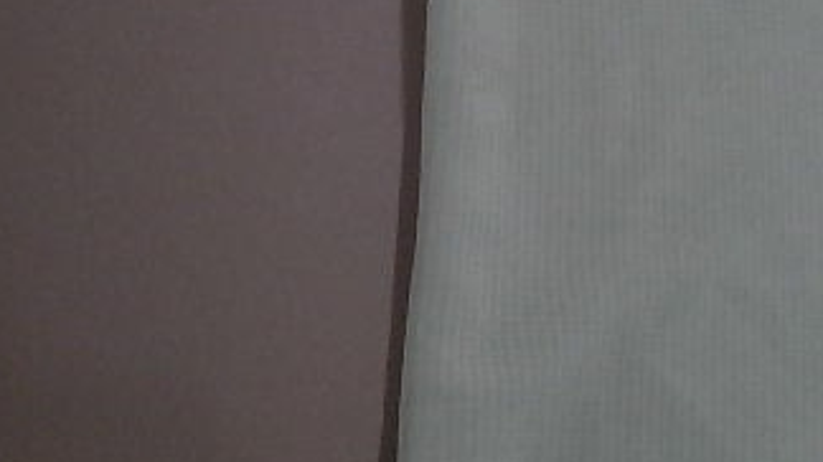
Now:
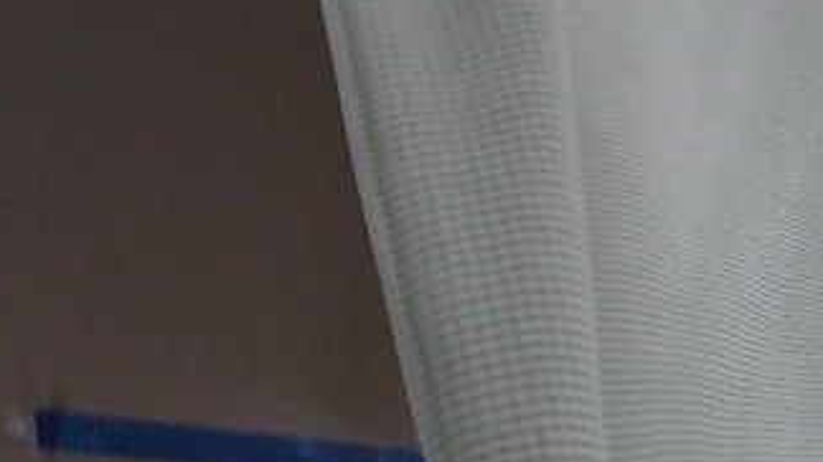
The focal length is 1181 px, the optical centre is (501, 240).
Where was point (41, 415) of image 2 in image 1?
out of view
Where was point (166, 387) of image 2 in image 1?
out of view
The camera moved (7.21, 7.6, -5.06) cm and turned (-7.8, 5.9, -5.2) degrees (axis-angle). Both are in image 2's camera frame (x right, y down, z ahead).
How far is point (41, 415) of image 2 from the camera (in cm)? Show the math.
Match in image 1: out of view, so can't triangulate
Depth by eye: about 28.6 cm
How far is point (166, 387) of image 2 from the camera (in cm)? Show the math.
Match in image 1: out of view, so can't triangulate
Depth by eye: about 29.8 cm
